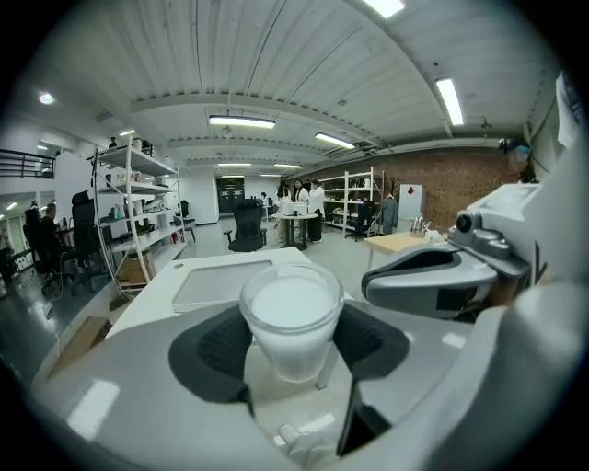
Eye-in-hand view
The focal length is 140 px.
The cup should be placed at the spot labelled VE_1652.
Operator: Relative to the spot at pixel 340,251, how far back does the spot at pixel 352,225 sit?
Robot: 2.2 feet
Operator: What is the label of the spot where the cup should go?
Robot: VE_1652
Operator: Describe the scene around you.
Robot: You are holding a clear cup with something white in it above a white table, in a large room with a pale ribbed ceiling and bright strip lights. Shelves, office chairs and a brick wall are visible around the room. A few people are gathered around a table in the background.
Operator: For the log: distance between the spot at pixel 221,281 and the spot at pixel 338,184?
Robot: 14.2 feet
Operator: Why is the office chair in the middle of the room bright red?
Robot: The office chair in the middle of the room is black, not bright red.
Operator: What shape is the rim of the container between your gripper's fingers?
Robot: Round
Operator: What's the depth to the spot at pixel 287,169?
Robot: 15.6 feet
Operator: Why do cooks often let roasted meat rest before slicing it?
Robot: Resting helps the meat hold on to more of its juices when it is cut.
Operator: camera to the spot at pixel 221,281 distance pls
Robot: 1.4 feet
